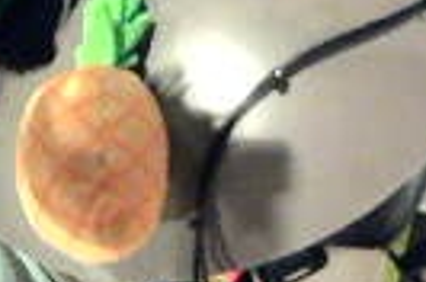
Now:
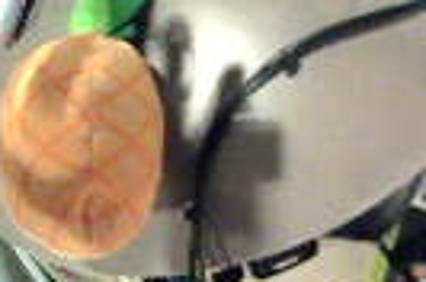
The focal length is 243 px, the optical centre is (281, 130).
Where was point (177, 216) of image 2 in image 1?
[183, 224]
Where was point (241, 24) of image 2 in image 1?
[236, 46]
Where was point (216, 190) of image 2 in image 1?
[219, 200]
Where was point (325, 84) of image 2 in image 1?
[320, 97]
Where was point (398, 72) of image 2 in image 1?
[388, 81]
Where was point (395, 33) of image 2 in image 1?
[383, 44]
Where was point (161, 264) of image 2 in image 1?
[170, 273]
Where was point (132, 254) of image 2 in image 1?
[143, 265]
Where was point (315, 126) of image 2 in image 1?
[310, 138]
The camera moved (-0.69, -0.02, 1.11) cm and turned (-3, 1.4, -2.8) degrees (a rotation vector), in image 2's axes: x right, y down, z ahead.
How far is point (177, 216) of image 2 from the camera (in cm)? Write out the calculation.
Match in image 1: (183, 224)
Lens distortion: too large to triangulate
Depth by eye ≈ 14.8 cm
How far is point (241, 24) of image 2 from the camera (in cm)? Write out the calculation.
Match in image 1: (236, 46)
Lens distortion: too large to triangulate
Depth by eye ≈ 14.7 cm
